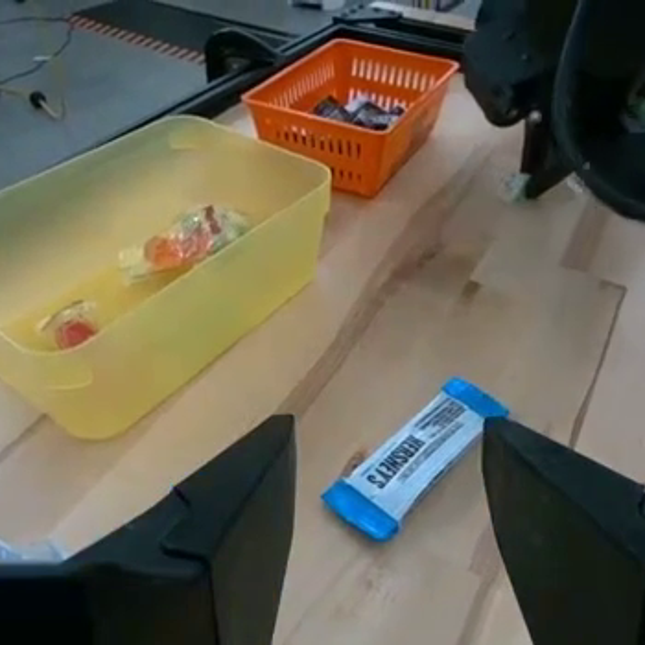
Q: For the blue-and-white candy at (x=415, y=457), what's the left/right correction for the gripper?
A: 2.3 cm right
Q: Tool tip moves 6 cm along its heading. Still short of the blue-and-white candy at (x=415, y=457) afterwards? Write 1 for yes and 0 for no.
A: 1
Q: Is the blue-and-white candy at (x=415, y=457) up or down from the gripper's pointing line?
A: down
